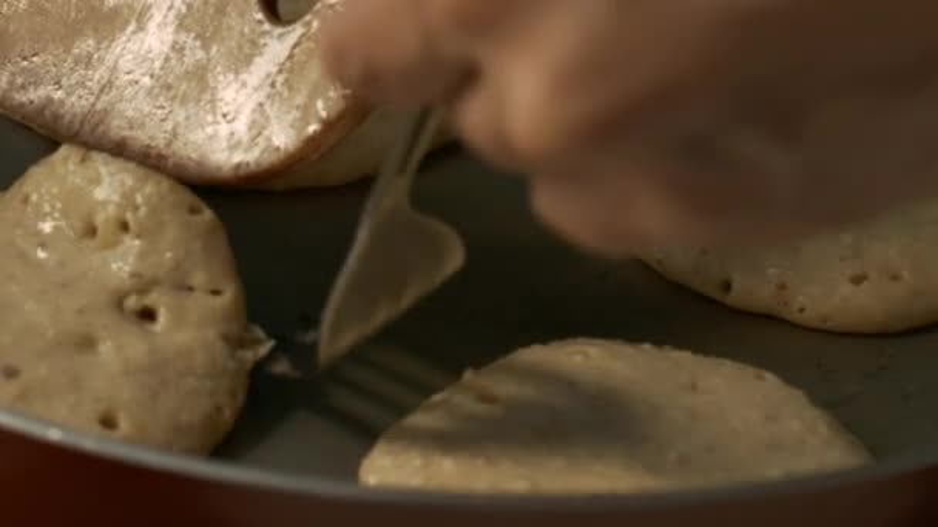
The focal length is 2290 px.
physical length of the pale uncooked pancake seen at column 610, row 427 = 3.3 inches
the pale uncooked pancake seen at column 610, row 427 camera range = 16.5 inches
